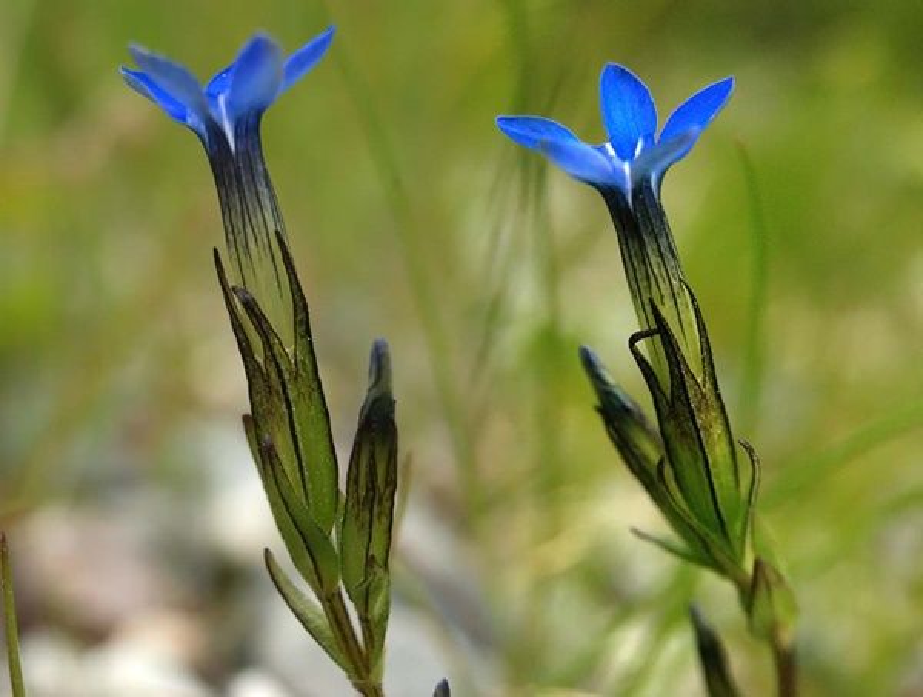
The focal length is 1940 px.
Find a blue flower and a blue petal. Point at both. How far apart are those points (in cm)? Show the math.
Blue flower: pixel (623, 134), depth ≈ 12.6 cm
Blue petal: pixel (626, 111), depth ≈ 12.6 cm
Gap across the image ≈ 0.1 cm
Depth gap = 12.6 − 12.6 = 0.0 cm
Straight-line distance = √(gap across the image² + depth gap²) = √(0.1² + 0.0²) = 0.1 cm
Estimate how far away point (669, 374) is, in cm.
13.4
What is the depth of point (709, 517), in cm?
13.9
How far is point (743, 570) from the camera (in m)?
0.14
